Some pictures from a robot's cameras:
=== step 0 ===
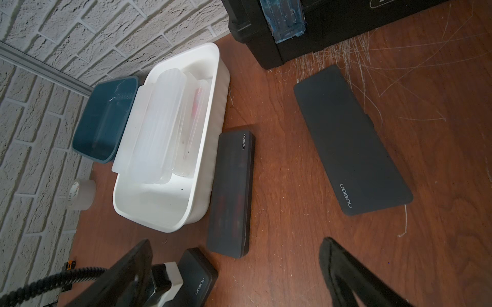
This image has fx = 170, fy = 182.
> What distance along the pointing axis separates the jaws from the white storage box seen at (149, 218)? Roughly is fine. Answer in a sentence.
That'd be 18cm.
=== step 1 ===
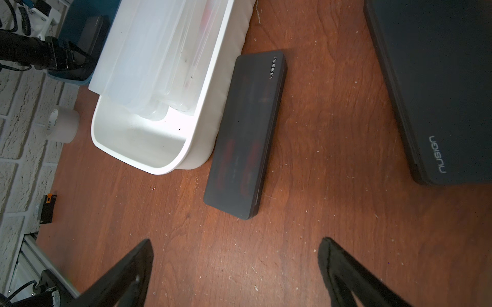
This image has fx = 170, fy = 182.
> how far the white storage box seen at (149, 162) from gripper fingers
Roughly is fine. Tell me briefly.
Around 18cm to the white storage box seen at (149, 162).
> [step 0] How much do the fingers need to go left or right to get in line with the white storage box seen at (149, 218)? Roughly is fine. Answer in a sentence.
It comes to 17cm to the left.
